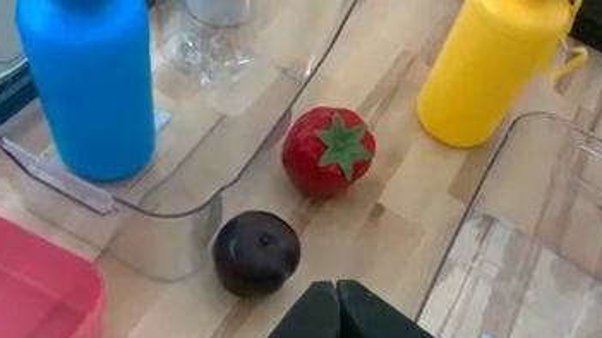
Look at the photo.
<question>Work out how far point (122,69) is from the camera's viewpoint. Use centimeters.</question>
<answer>32.7</answer>
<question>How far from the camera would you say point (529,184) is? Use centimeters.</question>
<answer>48.2</answer>
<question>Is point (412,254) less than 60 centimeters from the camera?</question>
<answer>Yes</answer>
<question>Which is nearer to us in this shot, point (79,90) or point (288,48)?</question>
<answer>point (79,90)</answer>
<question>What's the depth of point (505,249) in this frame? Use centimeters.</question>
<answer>43.8</answer>
